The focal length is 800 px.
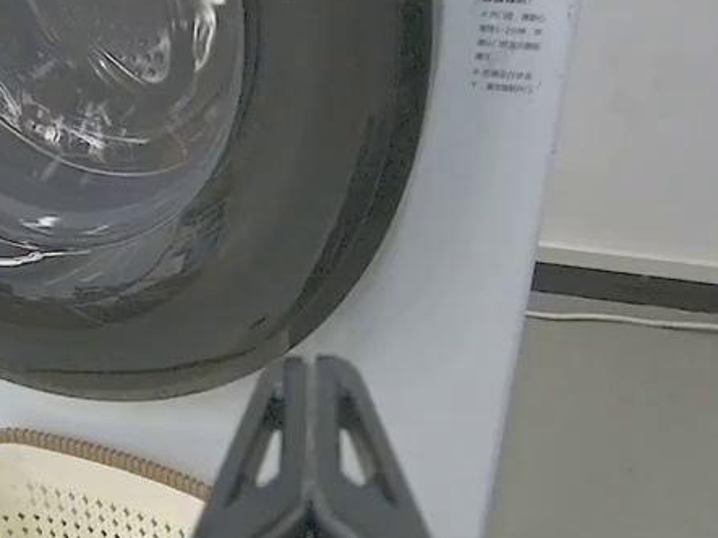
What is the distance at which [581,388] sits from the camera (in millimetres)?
912

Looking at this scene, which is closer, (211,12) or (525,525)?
(211,12)

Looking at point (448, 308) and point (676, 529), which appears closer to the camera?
point (448, 308)

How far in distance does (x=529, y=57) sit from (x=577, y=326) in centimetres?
66.9

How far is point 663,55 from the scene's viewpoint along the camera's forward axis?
0.891 metres

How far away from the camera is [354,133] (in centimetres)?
38.3

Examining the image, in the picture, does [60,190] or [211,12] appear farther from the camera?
[60,190]

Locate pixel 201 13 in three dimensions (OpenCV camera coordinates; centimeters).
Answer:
(-8.8, -14.2, 44.9)

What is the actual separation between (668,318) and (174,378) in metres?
0.725

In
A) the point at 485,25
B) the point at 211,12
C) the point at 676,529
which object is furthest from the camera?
the point at 676,529

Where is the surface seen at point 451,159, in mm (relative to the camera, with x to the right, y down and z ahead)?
(47, -56, 424)

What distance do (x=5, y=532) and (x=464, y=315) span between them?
440mm

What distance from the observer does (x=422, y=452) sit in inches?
20.96

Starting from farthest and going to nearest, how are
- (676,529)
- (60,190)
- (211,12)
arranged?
(676,529), (60,190), (211,12)

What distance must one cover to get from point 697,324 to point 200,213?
2.474 feet

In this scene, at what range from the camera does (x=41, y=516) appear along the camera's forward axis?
0.630 m

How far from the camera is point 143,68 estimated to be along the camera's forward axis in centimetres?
48.0

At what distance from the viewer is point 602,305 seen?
3.406 feet

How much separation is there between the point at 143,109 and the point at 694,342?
0.749 m

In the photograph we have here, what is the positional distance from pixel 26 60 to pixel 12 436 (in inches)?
11.43

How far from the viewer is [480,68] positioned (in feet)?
1.305

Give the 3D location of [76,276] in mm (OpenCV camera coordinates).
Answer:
(-178, 4, 489)

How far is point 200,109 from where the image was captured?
47.2cm
